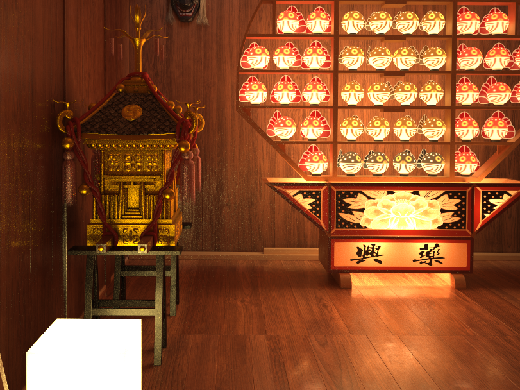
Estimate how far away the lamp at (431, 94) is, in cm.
355.6
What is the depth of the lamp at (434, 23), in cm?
354.0
